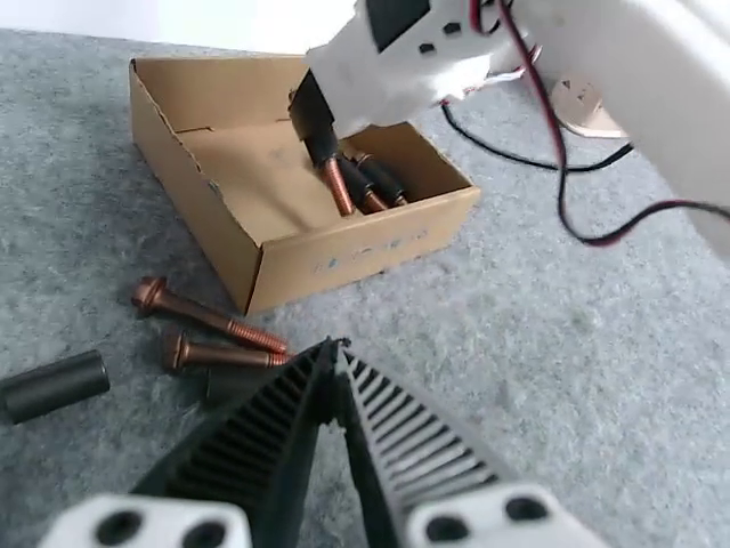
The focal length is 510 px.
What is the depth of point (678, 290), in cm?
39.4
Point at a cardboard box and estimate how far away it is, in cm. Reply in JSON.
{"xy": [353, 252], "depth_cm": 27.6}
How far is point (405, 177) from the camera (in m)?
0.355
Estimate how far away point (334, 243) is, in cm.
25.8
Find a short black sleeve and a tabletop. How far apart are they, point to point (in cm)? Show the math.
Short black sleeve: at (53, 386), depth ~ 19.5 cm
Tabletop: at (592, 377), depth ~ 30.3 cm
Gap in the image plane ~ 25.2 cm
Depth gap = 30.3 - 19.5 = 10.8 cm
Straight-line distance = sqrt(gap in the image plane**2 + depth gap**2) = sqrt(25.2**2 + 10.8**2) = 27.4 cm
